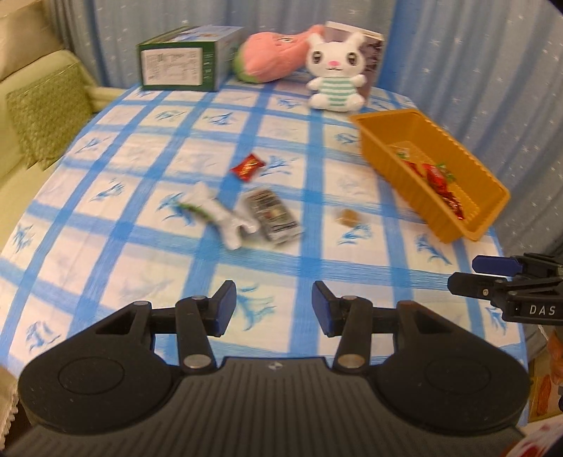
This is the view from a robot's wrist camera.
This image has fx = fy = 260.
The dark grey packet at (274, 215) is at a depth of 31.0 centimeters.
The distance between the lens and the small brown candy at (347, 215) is 33.8 centimeters.
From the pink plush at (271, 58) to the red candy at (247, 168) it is 33.7 centimeters.
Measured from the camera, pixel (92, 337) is 6.0 centimeters away.
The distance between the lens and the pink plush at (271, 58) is 52.0 centimeters.
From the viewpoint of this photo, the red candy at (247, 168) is 36.9 centimeters away.
